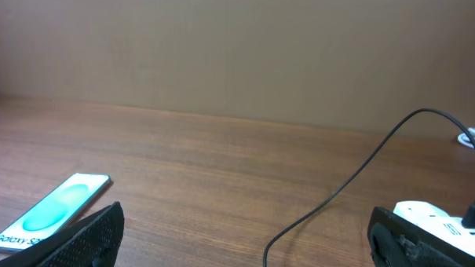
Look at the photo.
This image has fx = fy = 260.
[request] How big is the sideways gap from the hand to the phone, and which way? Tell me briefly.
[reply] 260 millimetres left, more or less.
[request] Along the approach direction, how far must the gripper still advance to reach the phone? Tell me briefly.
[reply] Around 189 millimetres forward.
